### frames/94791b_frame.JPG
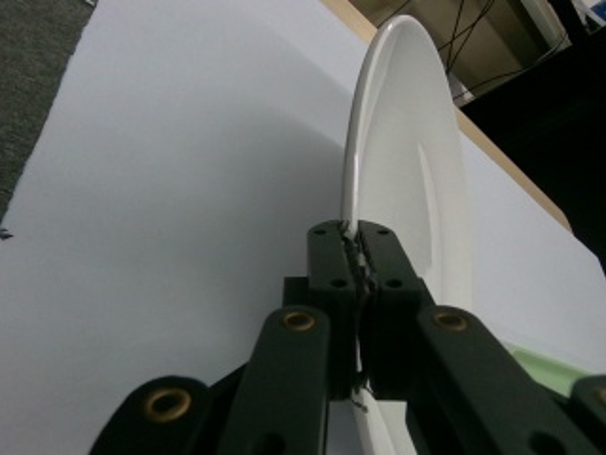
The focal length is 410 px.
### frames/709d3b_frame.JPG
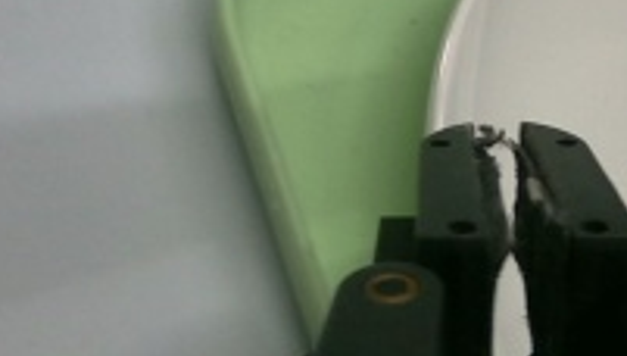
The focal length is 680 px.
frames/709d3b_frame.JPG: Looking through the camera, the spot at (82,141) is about 122 mm away.
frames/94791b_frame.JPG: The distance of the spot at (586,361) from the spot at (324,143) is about 415 mm.
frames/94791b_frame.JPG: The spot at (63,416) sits 103 mm from the camera.
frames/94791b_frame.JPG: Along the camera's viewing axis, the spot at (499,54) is 1351 mm out.
